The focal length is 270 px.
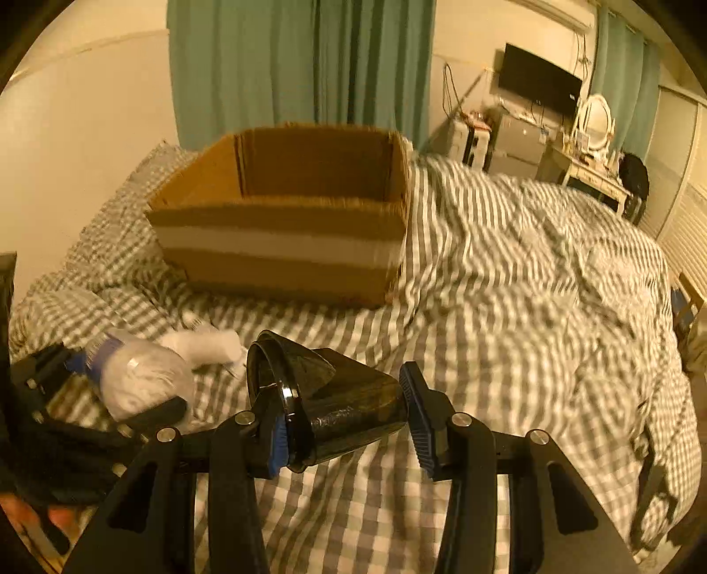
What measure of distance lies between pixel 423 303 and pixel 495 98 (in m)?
2.27

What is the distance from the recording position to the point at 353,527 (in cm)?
12.0

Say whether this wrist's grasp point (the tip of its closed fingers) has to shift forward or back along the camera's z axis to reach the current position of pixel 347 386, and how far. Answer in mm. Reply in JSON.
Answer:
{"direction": "back", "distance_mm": 25}

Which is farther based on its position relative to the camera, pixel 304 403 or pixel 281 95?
pixel 281 95

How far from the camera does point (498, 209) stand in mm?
465

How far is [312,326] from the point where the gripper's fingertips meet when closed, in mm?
181

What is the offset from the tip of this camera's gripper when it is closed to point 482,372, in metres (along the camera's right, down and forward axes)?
(0.101, 0.023, 0.062)

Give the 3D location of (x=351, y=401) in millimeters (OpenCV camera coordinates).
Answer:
(-1, 40, 97)

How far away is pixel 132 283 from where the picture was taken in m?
0.29

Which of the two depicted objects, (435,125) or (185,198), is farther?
(435,125)

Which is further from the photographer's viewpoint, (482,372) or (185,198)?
(185,198)

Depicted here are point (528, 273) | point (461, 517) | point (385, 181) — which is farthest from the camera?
point (385, 181)

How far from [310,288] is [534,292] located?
0.892 ft

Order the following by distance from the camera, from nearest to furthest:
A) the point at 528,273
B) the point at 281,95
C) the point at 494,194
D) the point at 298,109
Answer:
the point at 528,273 < the point at 494,194 < the point at 281,95 < the point at 298,109

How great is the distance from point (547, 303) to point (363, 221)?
9.36 inches

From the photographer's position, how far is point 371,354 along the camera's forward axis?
273 mm

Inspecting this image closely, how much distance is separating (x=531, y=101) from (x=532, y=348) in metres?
2.41

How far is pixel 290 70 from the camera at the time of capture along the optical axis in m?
1.34

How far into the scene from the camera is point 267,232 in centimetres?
23.4

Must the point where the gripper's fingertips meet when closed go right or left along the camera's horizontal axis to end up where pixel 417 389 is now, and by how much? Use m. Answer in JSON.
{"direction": "right", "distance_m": 0.022}

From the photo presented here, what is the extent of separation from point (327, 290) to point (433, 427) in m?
0.23

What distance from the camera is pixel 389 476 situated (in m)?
0.15

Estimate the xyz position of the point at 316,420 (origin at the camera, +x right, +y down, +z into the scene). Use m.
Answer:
(-0.012, 0.043, 0.087)

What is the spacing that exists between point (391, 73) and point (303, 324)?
223.7 cm

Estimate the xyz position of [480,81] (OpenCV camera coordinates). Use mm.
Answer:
(1014, -1707, 1471)

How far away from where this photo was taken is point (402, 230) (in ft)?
0.75

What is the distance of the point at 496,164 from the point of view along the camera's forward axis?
160.5 centimetres
